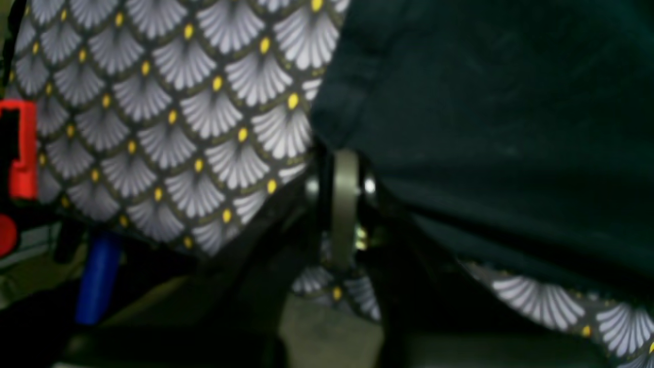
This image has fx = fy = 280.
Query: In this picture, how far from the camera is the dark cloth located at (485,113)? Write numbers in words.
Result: Eleven centimetres
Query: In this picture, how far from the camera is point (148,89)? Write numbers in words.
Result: Thirteen centimetres
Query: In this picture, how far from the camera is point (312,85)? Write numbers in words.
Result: Eleven centimetres
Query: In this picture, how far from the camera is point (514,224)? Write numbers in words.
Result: Eleven centimetres
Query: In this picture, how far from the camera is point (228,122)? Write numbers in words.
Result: Twelve centimetres
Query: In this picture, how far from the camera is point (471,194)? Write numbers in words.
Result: Eleven centimetres
